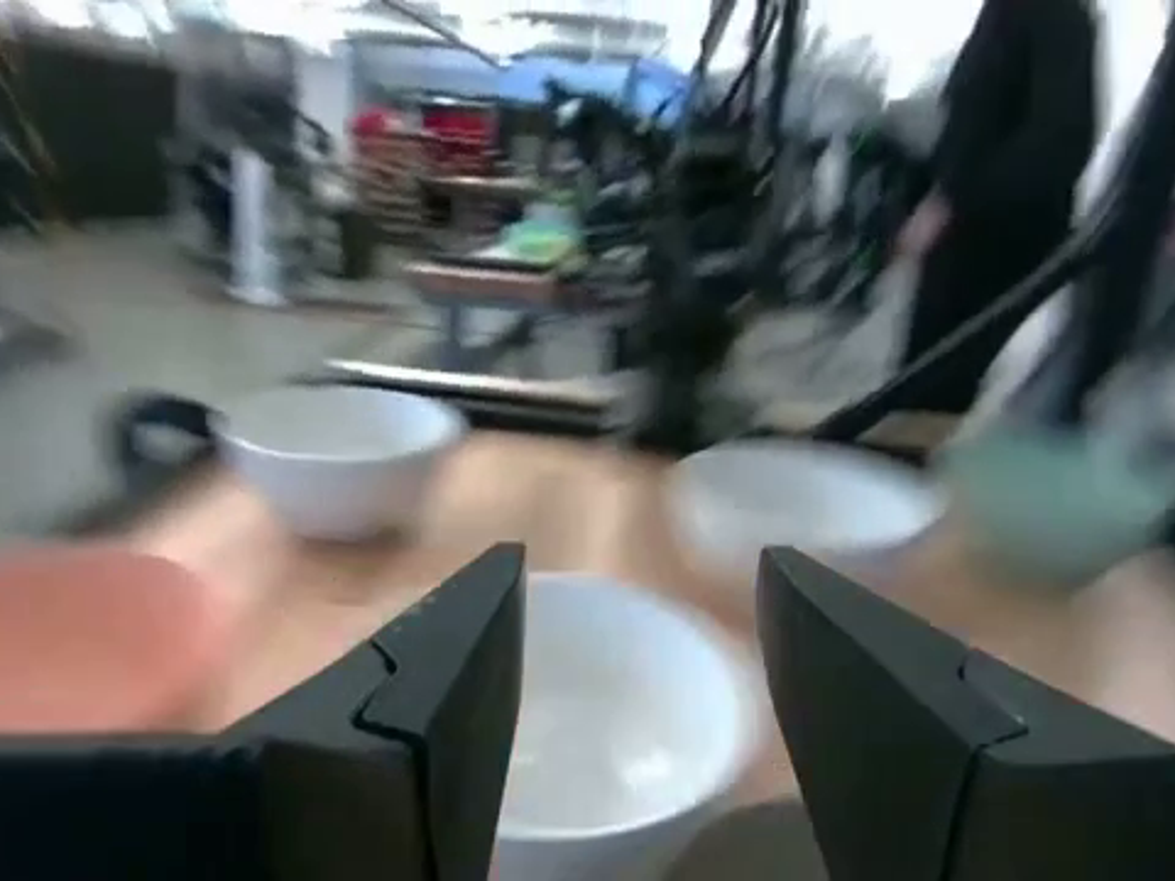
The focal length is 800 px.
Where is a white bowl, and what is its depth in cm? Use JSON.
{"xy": [329, 478], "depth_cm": 47.2}
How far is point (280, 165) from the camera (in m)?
5.06
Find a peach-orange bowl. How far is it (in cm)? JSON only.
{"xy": [47, 639], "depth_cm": 34.1}
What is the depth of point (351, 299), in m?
5.32
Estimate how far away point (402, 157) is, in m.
5.02
